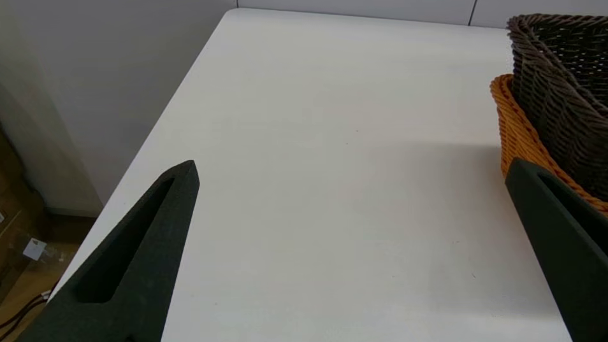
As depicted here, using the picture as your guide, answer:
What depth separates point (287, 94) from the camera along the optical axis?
51.7cm

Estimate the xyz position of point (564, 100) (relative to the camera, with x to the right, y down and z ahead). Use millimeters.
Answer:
(184, -50, 280)

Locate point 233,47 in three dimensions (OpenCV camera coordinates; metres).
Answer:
(-0.100, -0.177, 0.605)

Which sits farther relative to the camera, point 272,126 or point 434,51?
point 434,51

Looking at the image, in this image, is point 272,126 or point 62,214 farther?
point 62,214

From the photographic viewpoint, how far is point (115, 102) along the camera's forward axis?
893 mm

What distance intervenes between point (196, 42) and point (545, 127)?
24.73 inches

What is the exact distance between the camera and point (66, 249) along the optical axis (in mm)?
1178

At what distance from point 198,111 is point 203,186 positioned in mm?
125

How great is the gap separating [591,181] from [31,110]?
3.446 feet

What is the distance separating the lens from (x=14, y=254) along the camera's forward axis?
3.519 ft

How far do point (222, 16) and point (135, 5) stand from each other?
0.150m

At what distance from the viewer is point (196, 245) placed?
34.4cm

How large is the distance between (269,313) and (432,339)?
12.0 cm

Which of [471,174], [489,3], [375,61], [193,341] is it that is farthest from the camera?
[489,3]

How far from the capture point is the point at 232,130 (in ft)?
1.510

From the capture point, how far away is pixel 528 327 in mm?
293

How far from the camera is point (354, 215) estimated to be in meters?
0.372

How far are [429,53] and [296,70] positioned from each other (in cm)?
20.9

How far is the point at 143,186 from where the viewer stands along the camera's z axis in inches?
15.31

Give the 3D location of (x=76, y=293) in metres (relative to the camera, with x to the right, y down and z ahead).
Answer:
(-0.041, 0.022, 0.076)

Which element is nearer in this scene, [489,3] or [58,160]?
[489,3]

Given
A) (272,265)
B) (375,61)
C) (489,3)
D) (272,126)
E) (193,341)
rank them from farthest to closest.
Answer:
(489,3), (375,61), (272,126), (272,265), (193,341)
